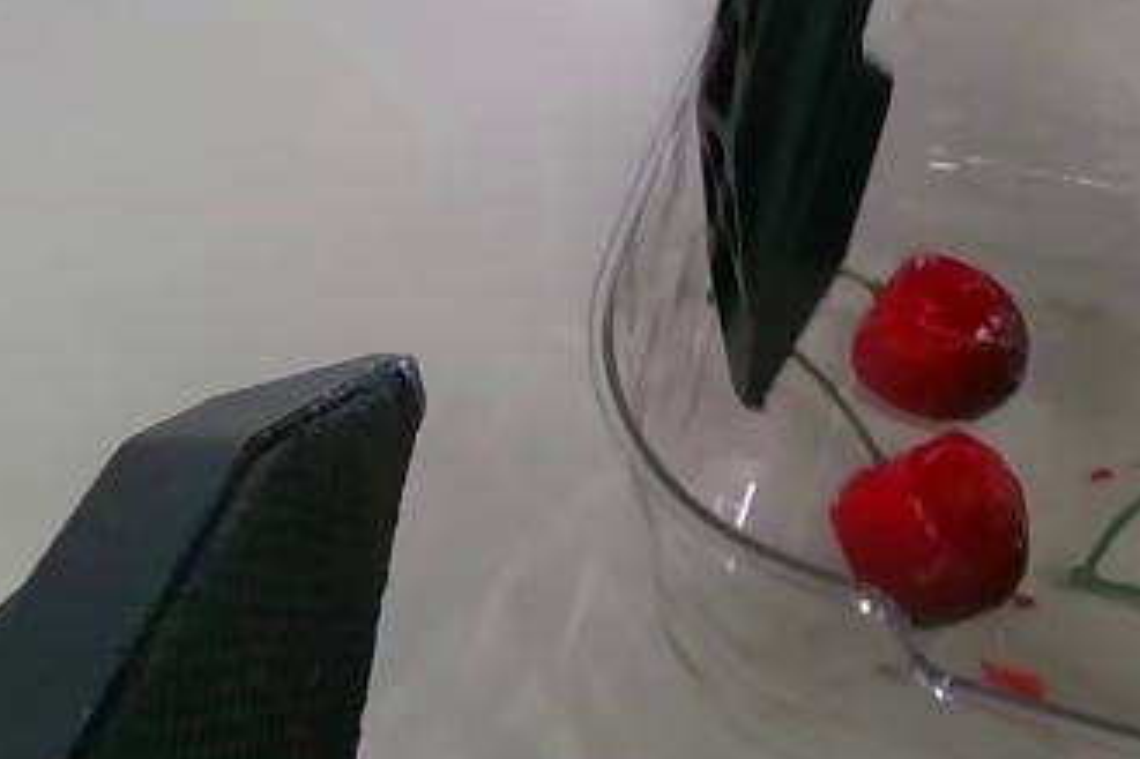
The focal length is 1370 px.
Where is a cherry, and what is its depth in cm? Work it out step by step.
Pixel: (940, 348)
Edge pixels: (871, 308), (1019, 376)
Size in the image = √((1019 - 871)² + (376 - 308)²) = 163 px
True size ≈ 2.8 cm
Distance from the camera = focal length × true size / size in the image = 1370 × 2.8 / 163 = 23.5 cm
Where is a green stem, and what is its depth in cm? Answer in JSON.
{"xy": [864, 438], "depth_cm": 24.4}
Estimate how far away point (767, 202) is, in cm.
17.9
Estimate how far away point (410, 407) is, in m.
0.10
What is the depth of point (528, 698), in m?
0.21
